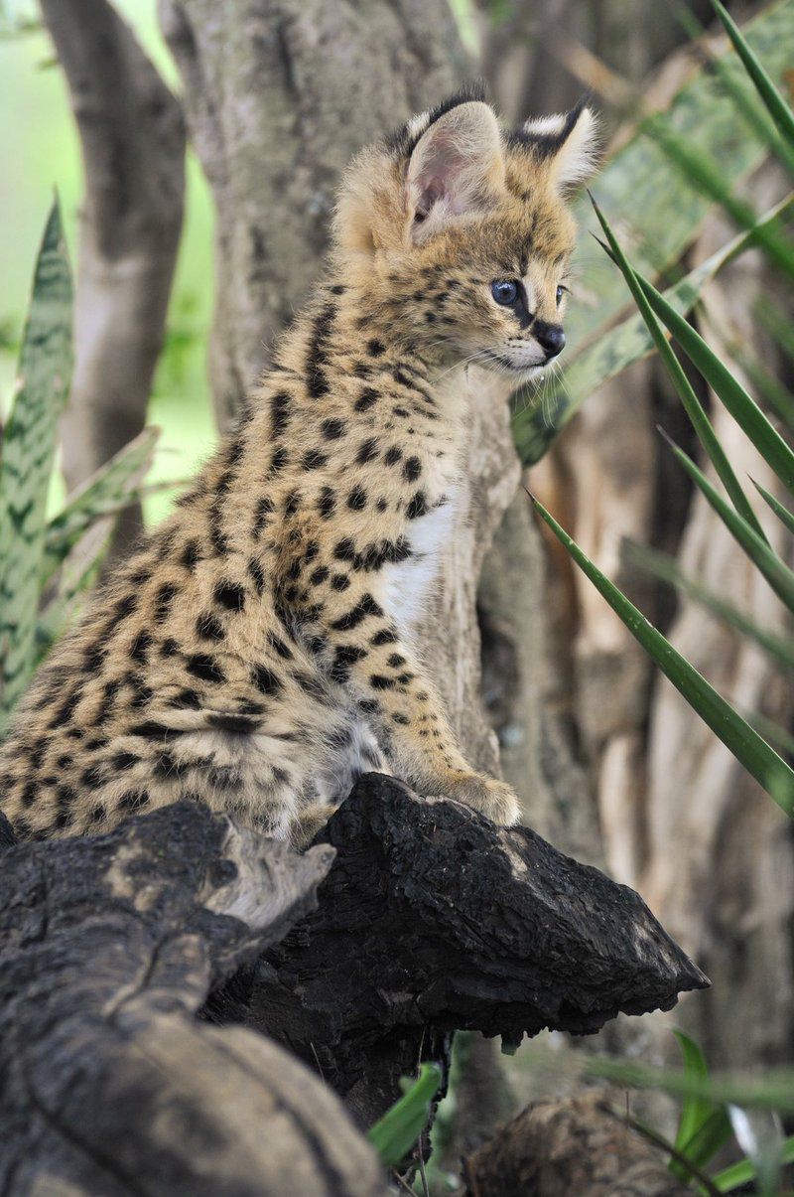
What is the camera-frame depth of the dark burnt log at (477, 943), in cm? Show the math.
Edge pixels: (254, 978), (707, 978)
Actual size across the view ≈ 19.2 cm
Size in the image = 707 − 254 = 453 px
Focal length ≈ 11890 px
Distance = focal length × actual size / size in the image = 11890 × 19.2 / 453 = 503.9 cm
